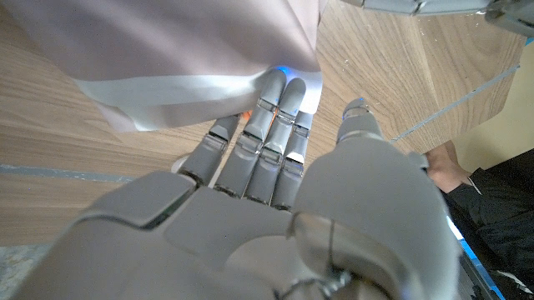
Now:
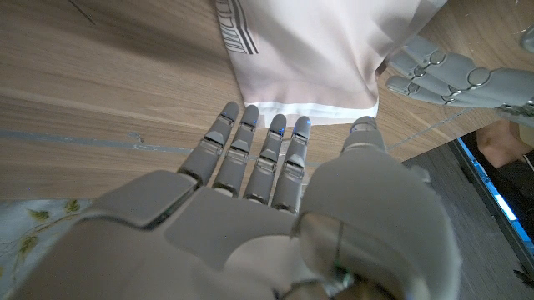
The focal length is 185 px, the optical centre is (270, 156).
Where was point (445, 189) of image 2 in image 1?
hidden
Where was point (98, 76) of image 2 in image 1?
out of view
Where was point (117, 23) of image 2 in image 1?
out of view
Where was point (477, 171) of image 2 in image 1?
hidden
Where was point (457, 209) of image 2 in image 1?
hidden
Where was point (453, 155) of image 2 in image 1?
hidden
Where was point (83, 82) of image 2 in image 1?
out of view
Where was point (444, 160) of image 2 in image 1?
hidden
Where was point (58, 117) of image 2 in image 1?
out of view
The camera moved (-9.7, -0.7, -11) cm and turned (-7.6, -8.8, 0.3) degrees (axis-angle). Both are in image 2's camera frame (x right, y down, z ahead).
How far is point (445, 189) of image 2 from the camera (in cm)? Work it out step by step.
Same point in image 1: hidden, so can't triangulate
Depth by eye ≈ 149.3 cm
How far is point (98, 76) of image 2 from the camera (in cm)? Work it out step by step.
Same point in image 1: out of view, so can't triangulate
Depth by eye ≈ 18.9 cm
